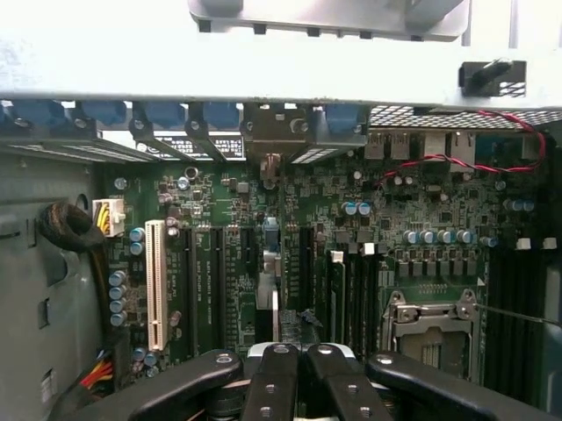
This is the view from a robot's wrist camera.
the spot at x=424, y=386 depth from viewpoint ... 0.088 meters
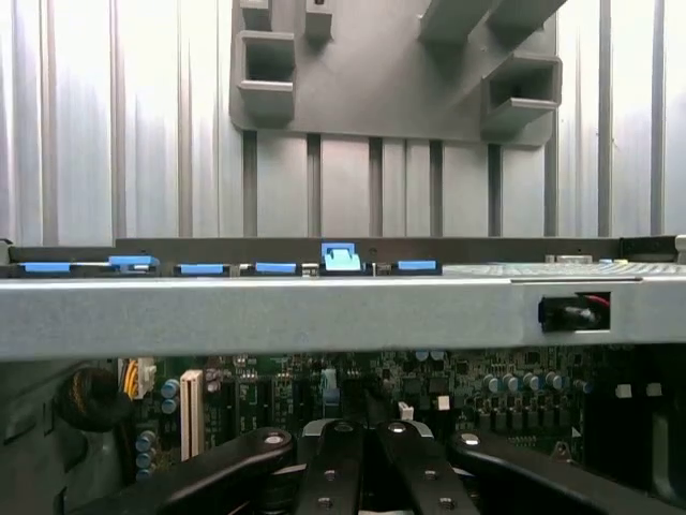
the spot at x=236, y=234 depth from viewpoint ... 0.260 meters
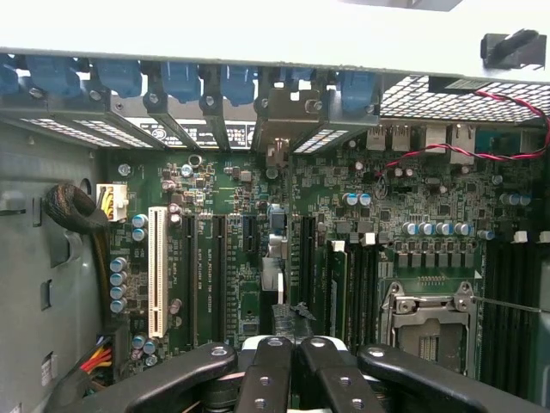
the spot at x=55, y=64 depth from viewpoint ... 0.105 meters
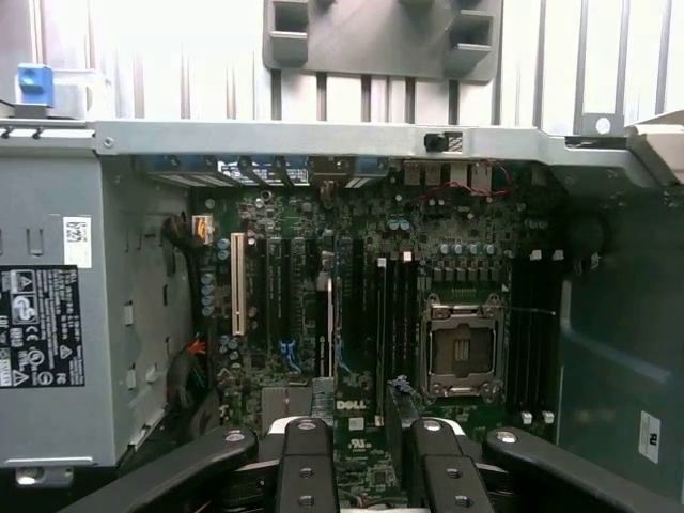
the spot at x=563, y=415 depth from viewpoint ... 0.379 meters
